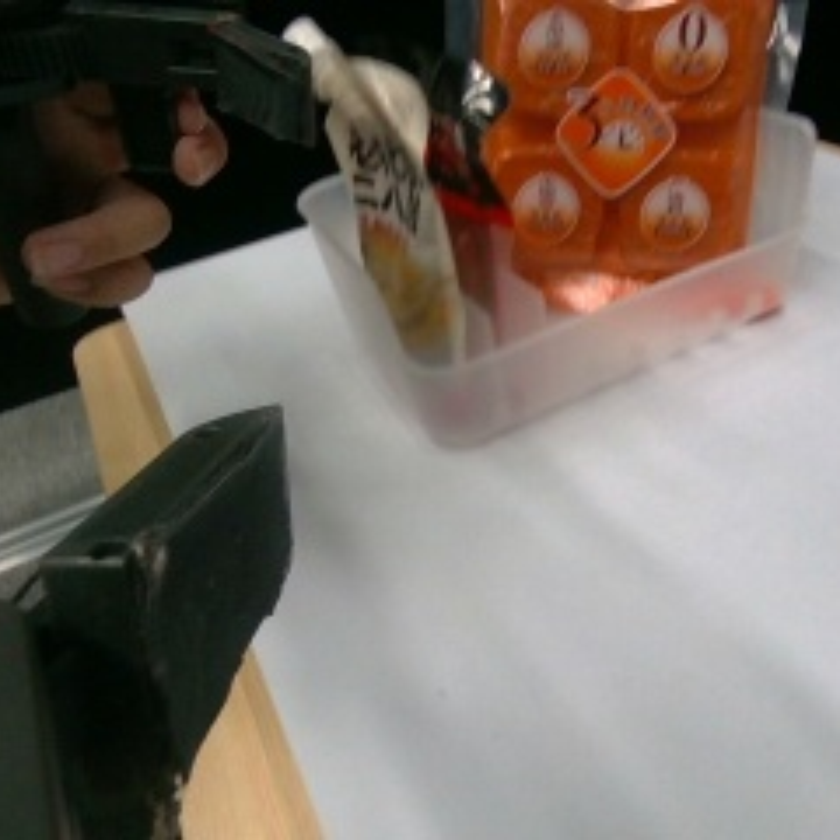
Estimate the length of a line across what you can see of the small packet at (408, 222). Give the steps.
Real span ~ 12.6 cm
Endpoints: (351, 56), (457, 360)
Apparent span = sqrt((457 - 351)**2 + (360 - 56)**2) = 322 px
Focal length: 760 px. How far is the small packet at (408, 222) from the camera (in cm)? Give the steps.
Depth = focal length * real span / apparent span = 760 * 12.6 / 322 = 29.7 cm
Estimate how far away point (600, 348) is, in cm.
35.3
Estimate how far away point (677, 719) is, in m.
0.239
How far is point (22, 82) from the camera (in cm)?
22.2
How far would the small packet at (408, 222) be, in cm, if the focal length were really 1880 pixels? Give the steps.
Depth = focal length * real span / apparent span = 1880 * 12.6 / 322 = 73.6 cm
